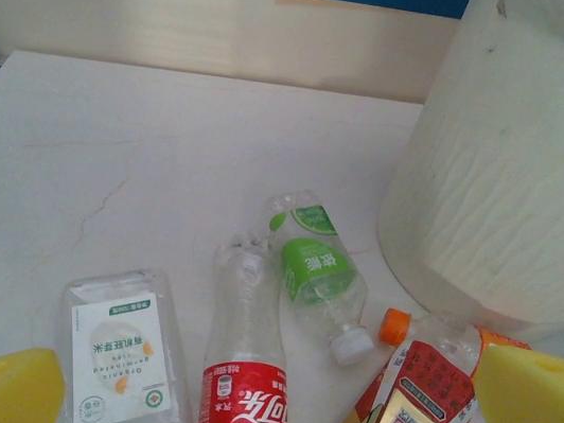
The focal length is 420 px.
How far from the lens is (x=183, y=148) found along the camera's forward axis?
0.491 meters

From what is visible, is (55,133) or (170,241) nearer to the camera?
(170,241)

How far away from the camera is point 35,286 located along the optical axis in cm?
35.3

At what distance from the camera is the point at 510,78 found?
0.248m

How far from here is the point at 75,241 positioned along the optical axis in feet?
1.275

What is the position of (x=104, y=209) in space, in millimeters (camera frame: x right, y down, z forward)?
(-182, -2, 417)

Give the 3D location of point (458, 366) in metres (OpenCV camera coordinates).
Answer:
(0.137, 0.121, 0.329)

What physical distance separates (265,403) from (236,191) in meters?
0.244

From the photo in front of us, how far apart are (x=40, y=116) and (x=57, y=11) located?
151mm

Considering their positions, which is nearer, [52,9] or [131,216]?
[131,216]

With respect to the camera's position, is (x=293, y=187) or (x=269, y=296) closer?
(x=269, y=296)

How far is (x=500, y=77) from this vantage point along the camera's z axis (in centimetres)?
25.3

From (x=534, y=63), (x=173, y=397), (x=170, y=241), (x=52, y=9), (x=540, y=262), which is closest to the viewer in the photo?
(x=534, y=63)

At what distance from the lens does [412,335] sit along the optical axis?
1.147ft

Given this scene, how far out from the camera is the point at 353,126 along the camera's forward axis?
0.571 meters

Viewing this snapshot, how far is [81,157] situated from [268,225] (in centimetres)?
23.4

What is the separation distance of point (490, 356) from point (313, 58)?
0.550 metres

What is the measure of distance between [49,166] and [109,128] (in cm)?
8.6

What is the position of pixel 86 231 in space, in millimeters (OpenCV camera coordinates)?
(-191, 20, 397)

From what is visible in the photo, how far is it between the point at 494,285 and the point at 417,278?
7.4cm

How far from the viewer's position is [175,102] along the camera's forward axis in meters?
0.542

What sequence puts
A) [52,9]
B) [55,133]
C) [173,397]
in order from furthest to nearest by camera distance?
1. [52,9]
2. [55,133]
3. [173,397]

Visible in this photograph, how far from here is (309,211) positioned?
1.268 feet
